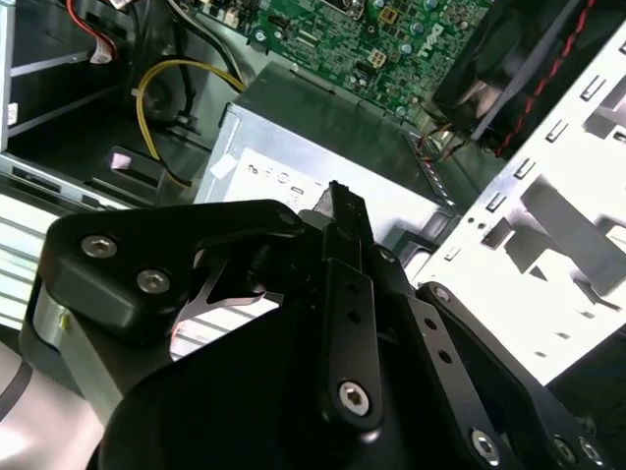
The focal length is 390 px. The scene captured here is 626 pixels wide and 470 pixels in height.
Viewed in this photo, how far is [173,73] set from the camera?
33.7cm

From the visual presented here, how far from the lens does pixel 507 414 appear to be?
0.091m

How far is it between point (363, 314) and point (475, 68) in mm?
213

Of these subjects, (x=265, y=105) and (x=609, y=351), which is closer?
(x=265, y=105)

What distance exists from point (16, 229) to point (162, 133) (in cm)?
15.9

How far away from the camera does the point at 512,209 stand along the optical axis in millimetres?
390

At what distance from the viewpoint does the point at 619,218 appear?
391 millimetres

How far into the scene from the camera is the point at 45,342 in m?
0.083

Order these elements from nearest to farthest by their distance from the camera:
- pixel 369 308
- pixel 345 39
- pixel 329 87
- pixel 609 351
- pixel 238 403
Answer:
pixel 238 403 → pixel 369 308 → pixel 345 39 → pixel 329 87 → pixel 609 351

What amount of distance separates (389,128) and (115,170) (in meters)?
0.214

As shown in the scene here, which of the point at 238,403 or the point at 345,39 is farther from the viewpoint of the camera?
the point at 345,39

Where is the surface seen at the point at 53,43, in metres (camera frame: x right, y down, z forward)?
(-0.168, -0.123, 0.247)

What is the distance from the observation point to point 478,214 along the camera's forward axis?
21.2 centimetres

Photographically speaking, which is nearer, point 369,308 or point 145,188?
point 369,308

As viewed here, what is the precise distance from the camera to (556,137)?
7.33 inches

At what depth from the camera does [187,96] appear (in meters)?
0.347

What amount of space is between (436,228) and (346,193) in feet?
0.311

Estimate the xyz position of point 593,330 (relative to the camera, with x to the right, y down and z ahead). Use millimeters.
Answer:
(351, 120, 484)

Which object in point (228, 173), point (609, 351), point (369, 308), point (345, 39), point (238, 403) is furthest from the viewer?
point (609, 351)

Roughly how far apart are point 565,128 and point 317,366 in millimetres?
181

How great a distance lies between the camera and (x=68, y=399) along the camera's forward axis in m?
0.403

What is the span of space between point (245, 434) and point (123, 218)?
0.177ft

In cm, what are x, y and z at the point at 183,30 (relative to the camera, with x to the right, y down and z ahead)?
(-10.7, -16.9, 31.8)
